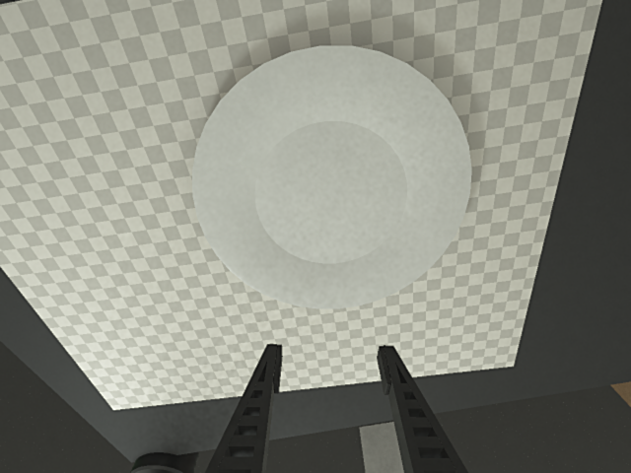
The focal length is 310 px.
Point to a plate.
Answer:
(331,176)

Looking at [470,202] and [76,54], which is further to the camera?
[470,202]

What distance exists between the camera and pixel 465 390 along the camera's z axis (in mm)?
399

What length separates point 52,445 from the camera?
192.3cm

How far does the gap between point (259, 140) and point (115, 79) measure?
108 millimetres

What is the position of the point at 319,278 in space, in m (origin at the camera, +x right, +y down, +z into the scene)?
(0.004, 0.040, 0.296)

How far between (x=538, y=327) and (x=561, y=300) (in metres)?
0.04

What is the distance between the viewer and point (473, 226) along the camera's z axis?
28.1cm

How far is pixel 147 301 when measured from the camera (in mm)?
318

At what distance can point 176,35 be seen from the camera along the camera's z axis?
207mm

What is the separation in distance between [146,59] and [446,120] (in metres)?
0.21

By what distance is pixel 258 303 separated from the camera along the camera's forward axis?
1.056 feet

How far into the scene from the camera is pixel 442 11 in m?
0.20

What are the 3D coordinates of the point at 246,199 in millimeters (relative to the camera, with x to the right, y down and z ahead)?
(-57, -31, 259)

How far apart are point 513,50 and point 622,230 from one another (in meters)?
0.20

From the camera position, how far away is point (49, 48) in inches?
8.26

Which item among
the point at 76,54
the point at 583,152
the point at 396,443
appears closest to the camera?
the point at 76,54

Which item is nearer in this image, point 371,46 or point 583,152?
point 371,46
